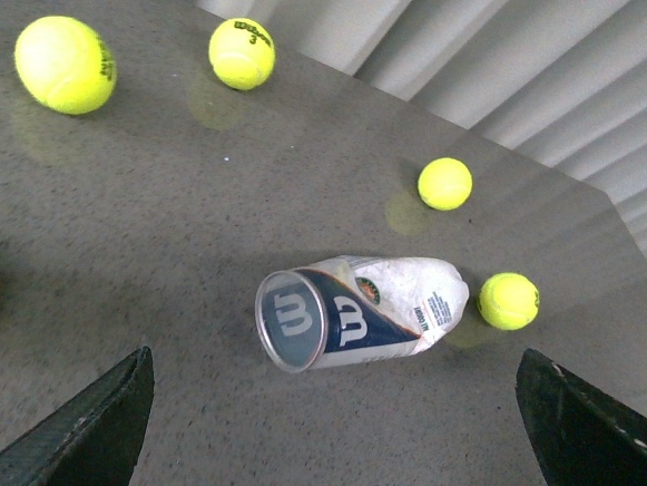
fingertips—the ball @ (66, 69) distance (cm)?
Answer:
31.3 centimeters
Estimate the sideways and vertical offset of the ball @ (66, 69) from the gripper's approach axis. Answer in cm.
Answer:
16.6 centimeters left and 3.9 centimeters up
